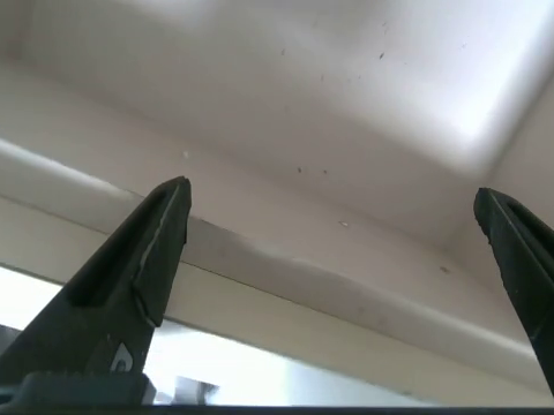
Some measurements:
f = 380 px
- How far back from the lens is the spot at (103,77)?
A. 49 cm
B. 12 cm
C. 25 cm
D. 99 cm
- C.
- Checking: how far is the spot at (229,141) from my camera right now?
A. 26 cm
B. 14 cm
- A.
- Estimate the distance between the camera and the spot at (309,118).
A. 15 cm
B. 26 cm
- B.
